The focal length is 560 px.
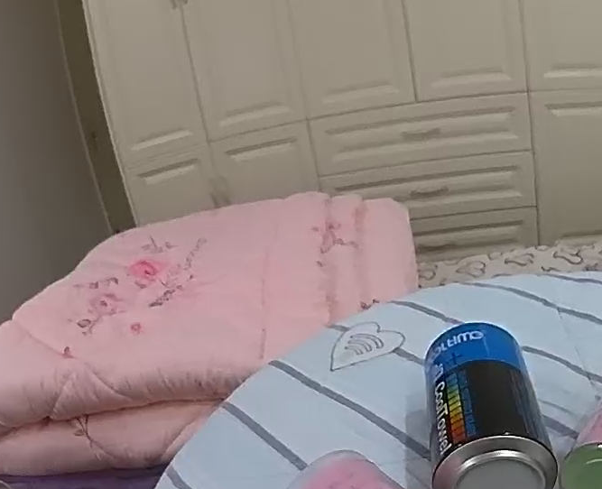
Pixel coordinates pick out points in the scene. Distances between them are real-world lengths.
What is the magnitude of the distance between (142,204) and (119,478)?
57.48 inches

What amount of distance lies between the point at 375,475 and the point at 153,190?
209.6 cm

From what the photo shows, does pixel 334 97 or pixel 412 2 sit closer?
pixel 412 2

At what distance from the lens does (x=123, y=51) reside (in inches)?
80.14

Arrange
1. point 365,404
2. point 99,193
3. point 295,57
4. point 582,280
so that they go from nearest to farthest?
point 365,404 < point 582,280 < point 295,57 < point 99,193

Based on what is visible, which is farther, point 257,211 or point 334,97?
point 334,97

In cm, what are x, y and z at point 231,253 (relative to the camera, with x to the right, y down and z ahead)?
(-16.1, 1.8, 128.7)

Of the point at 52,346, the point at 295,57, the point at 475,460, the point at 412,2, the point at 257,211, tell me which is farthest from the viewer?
the point at 295,57

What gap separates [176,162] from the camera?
7.067 feet

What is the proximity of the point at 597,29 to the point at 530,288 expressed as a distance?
164.4cm

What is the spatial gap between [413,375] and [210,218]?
1.23 metres

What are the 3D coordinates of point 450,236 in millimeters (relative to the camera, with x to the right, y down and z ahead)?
(554, -35, 2033)

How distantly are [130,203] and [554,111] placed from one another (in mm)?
1668

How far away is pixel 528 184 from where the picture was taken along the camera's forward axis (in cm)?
191.1

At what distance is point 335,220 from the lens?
1.46 metres

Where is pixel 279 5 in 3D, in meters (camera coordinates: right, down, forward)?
(-0.117, -0.855, 1.875)

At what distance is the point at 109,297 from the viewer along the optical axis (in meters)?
1.15

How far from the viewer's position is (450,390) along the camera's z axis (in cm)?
28.2

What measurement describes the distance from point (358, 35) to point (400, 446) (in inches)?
69.40

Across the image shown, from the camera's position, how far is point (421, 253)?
2.08m

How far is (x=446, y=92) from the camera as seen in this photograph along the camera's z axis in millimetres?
1868

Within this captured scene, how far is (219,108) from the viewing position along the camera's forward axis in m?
2.05

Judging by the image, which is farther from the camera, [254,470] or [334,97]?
[334,97]
